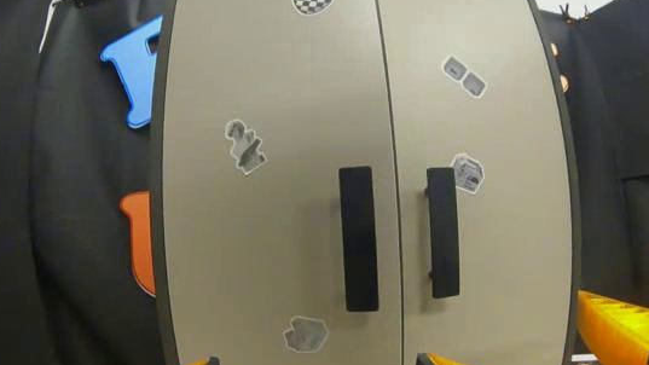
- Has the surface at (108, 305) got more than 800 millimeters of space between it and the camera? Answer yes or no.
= yes
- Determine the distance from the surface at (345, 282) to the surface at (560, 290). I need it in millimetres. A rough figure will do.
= 299
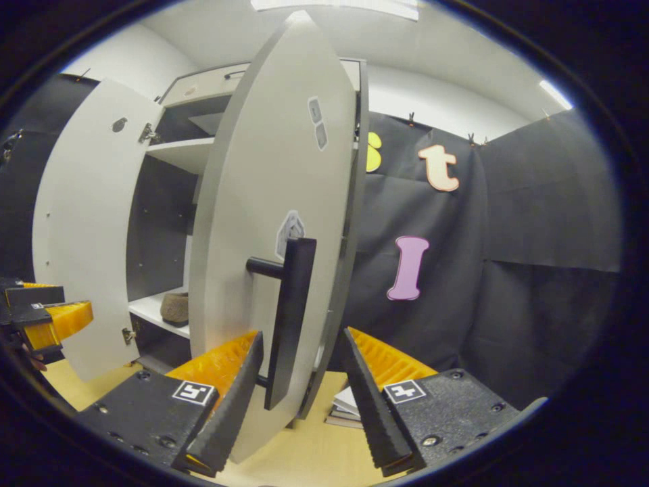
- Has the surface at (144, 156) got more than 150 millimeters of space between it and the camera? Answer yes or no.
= yes
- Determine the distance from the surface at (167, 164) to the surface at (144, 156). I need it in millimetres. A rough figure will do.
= 108
